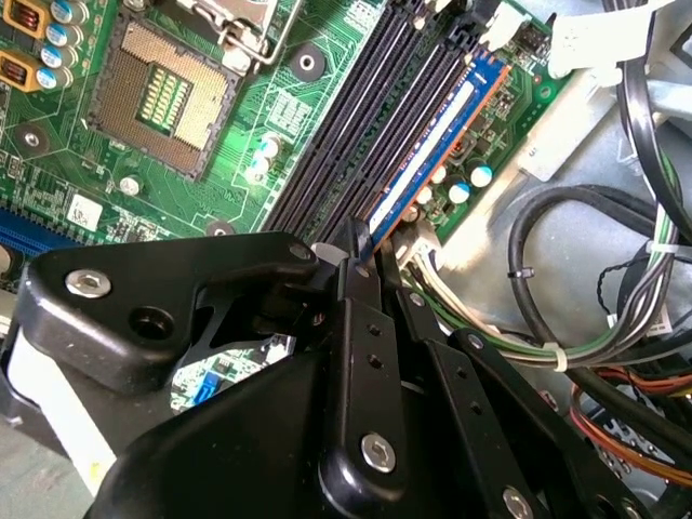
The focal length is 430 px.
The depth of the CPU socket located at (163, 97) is 14.9 centimeters.
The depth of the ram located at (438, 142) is 13.6 centimeters.
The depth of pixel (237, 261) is 9.4 centimeters.
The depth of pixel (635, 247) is 18.4 centimeters.
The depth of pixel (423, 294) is 15.2 centimeters.
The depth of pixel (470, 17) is 12.4 centimeters.
